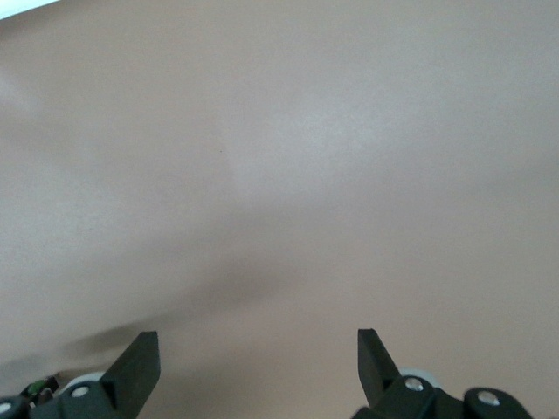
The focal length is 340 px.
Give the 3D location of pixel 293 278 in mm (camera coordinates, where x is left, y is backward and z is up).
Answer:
(-19, -557, -112)

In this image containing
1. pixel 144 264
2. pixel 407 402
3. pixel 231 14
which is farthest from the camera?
pixel 144 264

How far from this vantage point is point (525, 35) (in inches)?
19.94

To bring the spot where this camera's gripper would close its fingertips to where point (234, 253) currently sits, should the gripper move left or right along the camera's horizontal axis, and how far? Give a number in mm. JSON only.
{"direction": "left", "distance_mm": 66}

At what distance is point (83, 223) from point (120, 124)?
6.77 inches

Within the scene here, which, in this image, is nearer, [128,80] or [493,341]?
[128,80]

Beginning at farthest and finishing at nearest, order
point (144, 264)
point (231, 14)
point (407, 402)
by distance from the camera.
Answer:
1. point (144, 264)
2. point (231, 14)
3. point (407, 402)

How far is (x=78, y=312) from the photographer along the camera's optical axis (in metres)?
0.56

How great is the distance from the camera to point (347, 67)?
1.687 ft

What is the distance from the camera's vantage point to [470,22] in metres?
0.51

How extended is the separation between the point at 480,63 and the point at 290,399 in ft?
2.06

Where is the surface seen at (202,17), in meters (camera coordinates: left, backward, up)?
(0.120, -0.505, 0.292)

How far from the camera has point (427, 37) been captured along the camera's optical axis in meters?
0.51

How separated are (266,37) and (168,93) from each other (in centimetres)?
17.4

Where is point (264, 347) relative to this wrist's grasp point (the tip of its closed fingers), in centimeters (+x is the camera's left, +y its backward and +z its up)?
(1.9, -40.7, -17.2)

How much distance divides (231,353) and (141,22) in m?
0.55

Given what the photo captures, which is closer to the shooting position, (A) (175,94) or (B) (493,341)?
(A) (175,94)

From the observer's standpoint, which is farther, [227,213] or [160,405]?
[160,405]

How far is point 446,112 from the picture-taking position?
1.712 feet

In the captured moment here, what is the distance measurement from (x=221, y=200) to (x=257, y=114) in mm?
145

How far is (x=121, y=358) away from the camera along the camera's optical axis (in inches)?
5.82

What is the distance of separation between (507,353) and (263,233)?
46.5cm

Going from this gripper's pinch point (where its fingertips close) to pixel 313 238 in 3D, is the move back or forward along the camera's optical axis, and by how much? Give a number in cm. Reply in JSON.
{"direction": "forward", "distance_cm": 38.5}

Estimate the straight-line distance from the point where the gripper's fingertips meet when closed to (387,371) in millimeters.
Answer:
66

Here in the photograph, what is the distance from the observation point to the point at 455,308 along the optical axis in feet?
1.85

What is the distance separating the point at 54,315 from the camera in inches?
22.13

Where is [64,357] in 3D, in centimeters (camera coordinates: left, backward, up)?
(37.1, -57.1, -25.1)
